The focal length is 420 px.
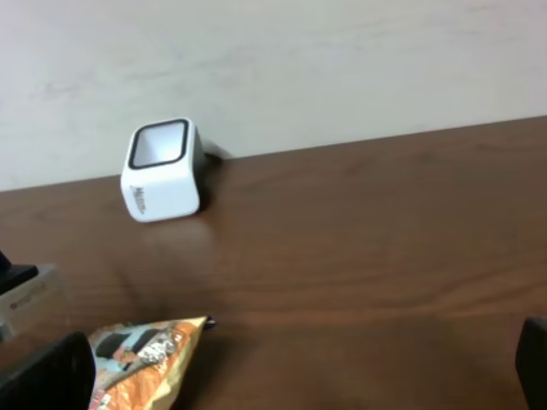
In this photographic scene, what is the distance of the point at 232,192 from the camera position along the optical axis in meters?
0.536

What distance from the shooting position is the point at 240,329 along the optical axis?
0.330 meters

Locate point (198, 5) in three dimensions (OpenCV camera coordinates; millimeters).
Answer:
(-93, -248, 528)

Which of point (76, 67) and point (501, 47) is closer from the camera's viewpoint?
point (501, 47)

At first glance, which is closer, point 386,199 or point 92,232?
point 386,199

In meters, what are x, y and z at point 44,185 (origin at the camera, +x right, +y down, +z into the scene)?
(-0.371, -0.032, 0.698)

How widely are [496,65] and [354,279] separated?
14.32 inches

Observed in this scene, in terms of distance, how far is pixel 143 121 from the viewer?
61.8 centimetres

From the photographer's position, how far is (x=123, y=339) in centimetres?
28.4

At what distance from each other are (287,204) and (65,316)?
0.248 m

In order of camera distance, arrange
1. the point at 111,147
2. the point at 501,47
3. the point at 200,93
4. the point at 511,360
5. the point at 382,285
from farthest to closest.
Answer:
the point at 111,147, the point at 200,93, the point at 501,47, the point at 382,285, the point at 511,360

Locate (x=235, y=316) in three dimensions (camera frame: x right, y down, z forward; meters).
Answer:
(-0.031, 0.091, 0.344)

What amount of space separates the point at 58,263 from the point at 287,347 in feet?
0.997

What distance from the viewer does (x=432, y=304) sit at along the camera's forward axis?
0.307 metres

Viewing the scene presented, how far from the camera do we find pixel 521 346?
0.299 ft

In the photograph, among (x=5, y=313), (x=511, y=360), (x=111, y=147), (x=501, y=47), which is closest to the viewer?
(x=5, y=313)

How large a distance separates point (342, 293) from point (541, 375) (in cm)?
25.8

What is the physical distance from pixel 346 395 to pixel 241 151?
423 mm

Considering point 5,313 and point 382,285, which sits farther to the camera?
point 382,285

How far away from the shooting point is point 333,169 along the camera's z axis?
0.531 m

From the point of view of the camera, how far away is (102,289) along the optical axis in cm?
41.7

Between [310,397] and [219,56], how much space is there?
442 mm

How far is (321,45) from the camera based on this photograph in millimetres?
532
